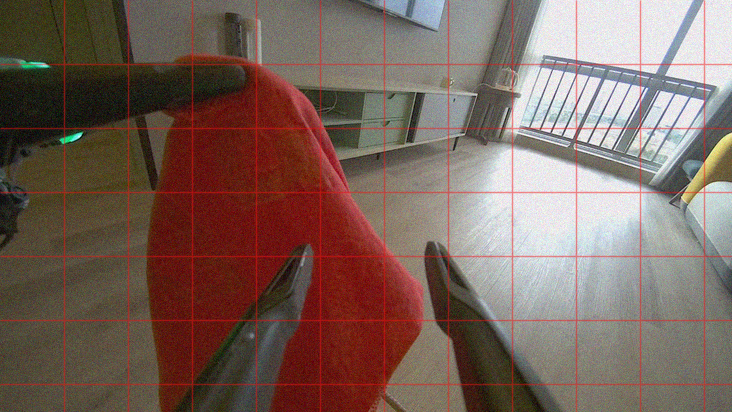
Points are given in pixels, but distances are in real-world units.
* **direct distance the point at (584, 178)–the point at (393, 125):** 1.94 m
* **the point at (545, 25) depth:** 2.90 m
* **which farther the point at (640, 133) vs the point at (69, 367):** the point at (640, 133)
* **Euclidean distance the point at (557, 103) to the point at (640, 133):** 0.86 m
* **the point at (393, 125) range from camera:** 1.75 m
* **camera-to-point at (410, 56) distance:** 2.21 m
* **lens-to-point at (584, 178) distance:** 2.48 m
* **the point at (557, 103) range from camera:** 3.19 m
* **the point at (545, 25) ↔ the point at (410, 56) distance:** 1.84 m
